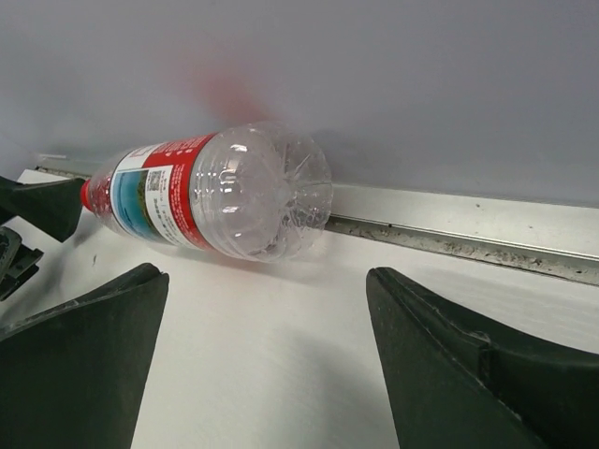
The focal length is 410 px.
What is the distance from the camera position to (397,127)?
16.4cm

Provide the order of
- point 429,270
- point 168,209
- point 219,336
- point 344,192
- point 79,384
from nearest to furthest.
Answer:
point 79,384 → point 429,270 → point 168,209 → point 219,336 → point 344,192

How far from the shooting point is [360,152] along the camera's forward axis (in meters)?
0.20

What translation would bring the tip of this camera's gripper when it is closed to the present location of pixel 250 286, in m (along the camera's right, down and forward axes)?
(-0.013, 0.015, 0.063)

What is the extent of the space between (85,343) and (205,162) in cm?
10.3

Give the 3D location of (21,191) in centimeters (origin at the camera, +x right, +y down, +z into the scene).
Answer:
(-25.2, -3.0, 34.6)

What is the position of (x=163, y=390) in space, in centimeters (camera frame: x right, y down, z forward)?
(-7.3, 8.8, 21.0)

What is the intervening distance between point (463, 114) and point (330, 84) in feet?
0.17

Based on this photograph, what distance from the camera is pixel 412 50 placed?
126mm

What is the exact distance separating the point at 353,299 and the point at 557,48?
111 mm

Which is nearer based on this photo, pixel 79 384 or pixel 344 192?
pixel 79 384

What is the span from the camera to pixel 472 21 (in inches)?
4.24

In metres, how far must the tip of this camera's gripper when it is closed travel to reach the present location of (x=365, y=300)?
0.05

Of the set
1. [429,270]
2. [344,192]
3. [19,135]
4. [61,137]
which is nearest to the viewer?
[429,270]

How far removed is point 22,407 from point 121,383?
4.4 cm

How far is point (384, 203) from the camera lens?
0.692 feet

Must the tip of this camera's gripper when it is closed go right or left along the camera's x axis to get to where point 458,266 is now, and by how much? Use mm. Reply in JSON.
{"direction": "right", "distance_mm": 72}

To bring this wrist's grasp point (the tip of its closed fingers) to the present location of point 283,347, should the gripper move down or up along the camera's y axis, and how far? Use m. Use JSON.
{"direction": "down", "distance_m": 0.037}

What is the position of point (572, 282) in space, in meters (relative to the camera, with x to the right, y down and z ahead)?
(0.086, 0.018, 0.132)

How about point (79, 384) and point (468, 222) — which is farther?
point (468, 222)

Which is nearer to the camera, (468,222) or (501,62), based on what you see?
(501,62)

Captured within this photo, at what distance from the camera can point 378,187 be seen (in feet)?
0.71

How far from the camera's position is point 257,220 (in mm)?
166

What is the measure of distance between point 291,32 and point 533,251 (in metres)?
0.12

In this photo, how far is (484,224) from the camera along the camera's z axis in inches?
6.75

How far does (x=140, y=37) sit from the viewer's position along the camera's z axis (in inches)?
7.55

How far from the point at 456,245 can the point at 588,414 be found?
0.413 ft
